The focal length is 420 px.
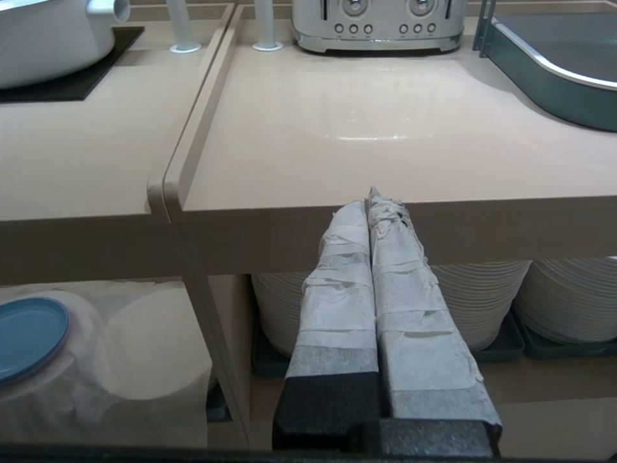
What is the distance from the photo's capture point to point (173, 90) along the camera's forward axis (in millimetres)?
615

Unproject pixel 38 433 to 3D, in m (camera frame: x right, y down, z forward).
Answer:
(-0.457, 0.342, 0.710)

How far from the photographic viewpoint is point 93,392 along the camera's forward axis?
712 mm

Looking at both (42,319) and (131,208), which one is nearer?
(131,208)

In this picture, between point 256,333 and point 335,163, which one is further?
point 256,333

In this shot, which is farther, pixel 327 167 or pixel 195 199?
pixel 327 167

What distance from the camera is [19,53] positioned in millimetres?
592

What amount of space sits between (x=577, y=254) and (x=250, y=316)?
53.4 centimetres

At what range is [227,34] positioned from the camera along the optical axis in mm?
724

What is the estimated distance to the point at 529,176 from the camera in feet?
1.38

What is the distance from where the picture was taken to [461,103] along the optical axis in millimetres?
556

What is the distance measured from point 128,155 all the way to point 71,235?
0.382 feet

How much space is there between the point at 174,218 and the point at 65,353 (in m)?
0.52

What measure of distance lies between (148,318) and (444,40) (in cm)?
74.6

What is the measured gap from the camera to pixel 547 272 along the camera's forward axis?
0.71 m

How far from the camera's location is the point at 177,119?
19.15 inches

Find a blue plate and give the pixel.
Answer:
(4, 341)

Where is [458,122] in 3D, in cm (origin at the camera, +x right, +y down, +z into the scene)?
(19.3, -14.0, 51.5)
